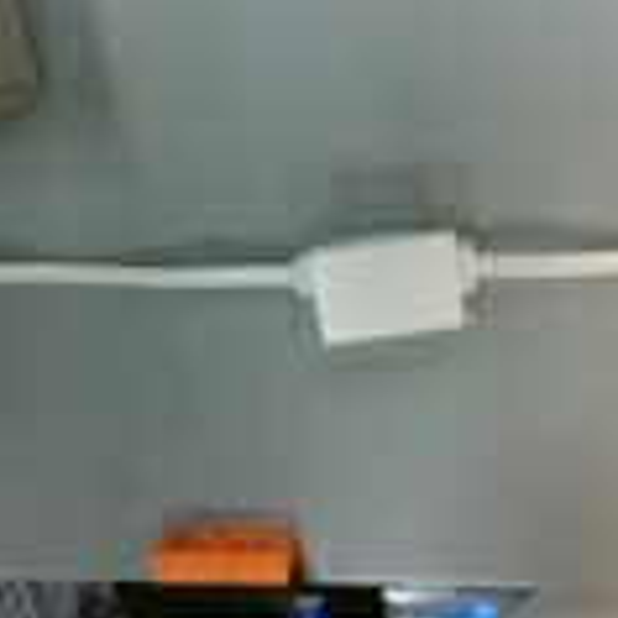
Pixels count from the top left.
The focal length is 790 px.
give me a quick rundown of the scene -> A white cable runs across a grey surface, with a boxy white piece partway along it. An orange block sits near the bottom, just above a dark strip with some blue light, and part of a beige object shows in the top left corner. The image is fairly blurry.
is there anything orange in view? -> Yes, there's a small orange block near the bottom edge.
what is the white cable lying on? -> It's lying on a plain grey surface.
i need the depth for the boxy white connector located at <384, 285>
Reply in plain English. -> The range from the camera to the boxy white connector located at <384, 285> is 237 mm.
Tell me the distance from the viewpoint to the point at <526, 421>. Reply in plain English. -> The z-distance from the camera to the point at <526, 421> is 273 mm.
